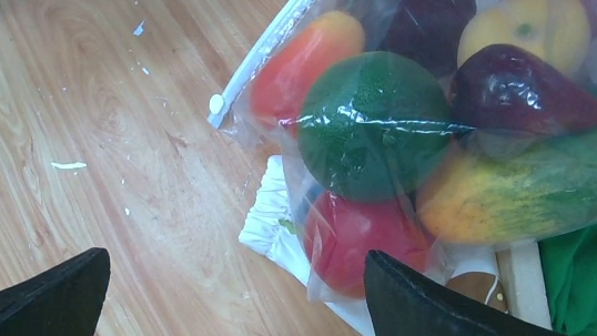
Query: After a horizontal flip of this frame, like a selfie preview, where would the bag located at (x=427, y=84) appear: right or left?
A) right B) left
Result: B
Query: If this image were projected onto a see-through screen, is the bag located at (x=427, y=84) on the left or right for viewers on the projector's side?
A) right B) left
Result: A
